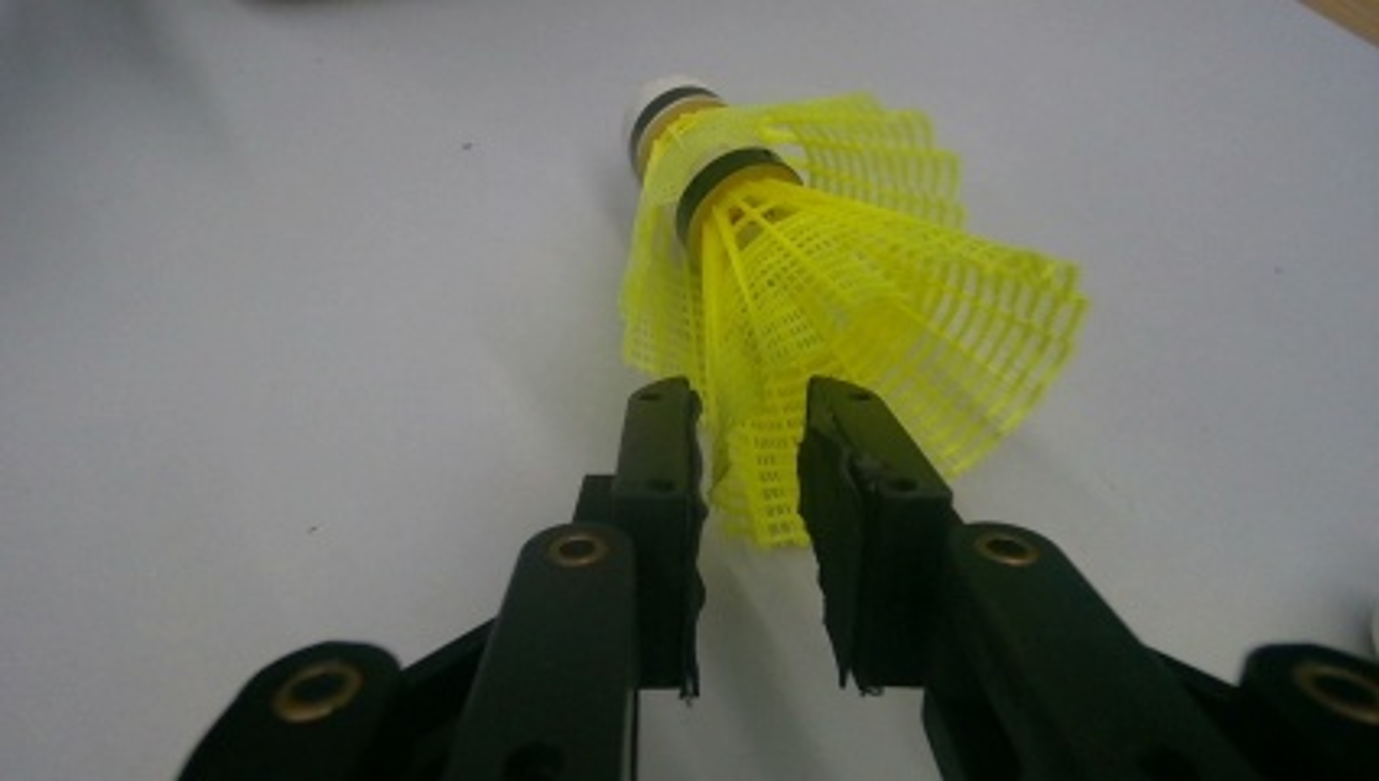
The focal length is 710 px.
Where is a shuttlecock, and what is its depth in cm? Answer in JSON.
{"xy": [814, 278], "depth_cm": 10.6}
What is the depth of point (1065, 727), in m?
0.049
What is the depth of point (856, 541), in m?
0.076
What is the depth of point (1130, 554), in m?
0.134
